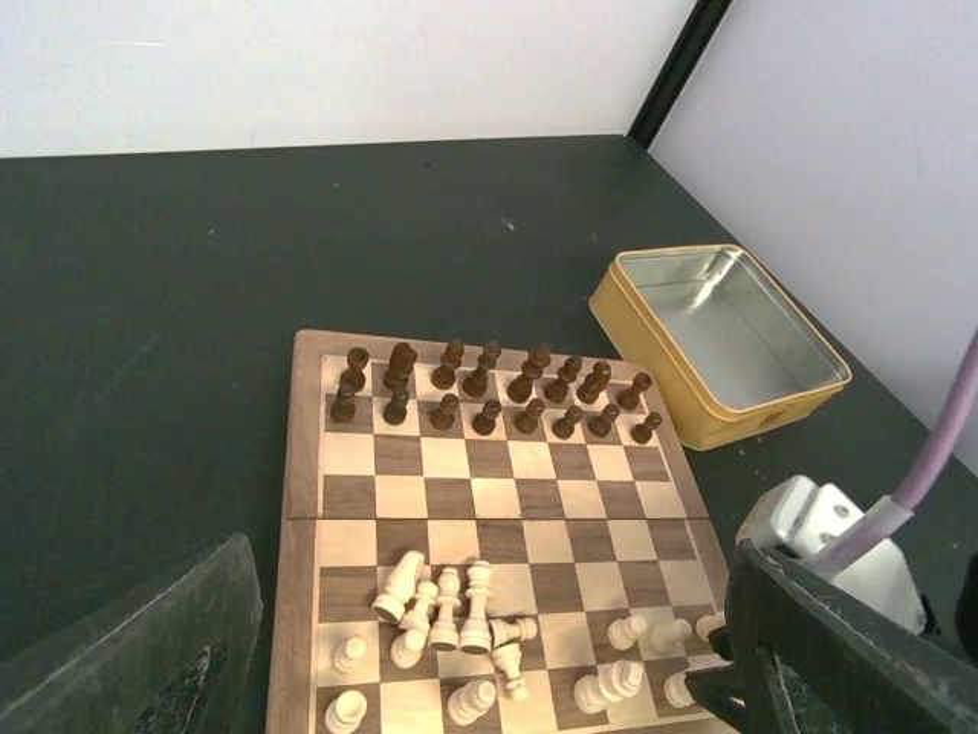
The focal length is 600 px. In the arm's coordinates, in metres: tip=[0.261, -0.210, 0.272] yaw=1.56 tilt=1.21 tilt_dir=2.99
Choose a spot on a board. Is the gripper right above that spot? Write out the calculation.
Board: pixel (592, 528)
Going straight down, the gripper lands: below the picture
Gap right in the picture ≈ 0.145 m
Gap up in the picture ≈ 0.148 m
Picture right, in the arm's axes = (cos(yaw), sin(yaw)) = (cos(1.56), sin(1.56)) = (0.011, 1.000)
Picture up, in the arm's axes = (-sin(yaw), cos(yaw)) = (-1.000, 0.011)
Move = gap right × picture right + gap up × picture up = 0.145 × (0.011, 1.000) + 0.148 × (-1.000, 0.011) = (-0.146, 0.147) m
Goal = tip + move = (0.261, -0.210) + (-0.146, 0.147) = (0.115, -0.063) m
Length of the move = √((-0.146)² + 0.147²) = 0.207 m
Lined up (within 0.02 m)? 0.207 ≥ 0.02, so no
